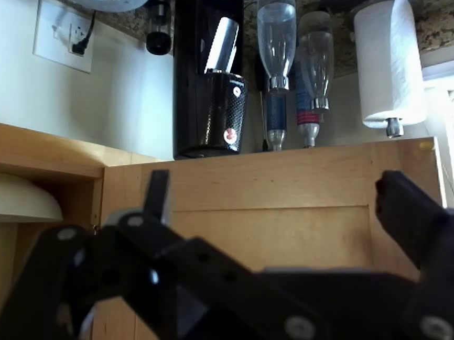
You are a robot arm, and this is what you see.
Query: The paper towel roll, length end to end in meters?
Result: 0.286
Query: How much distance separates the camera from the paper towel roll in meters?
Result: 0.915
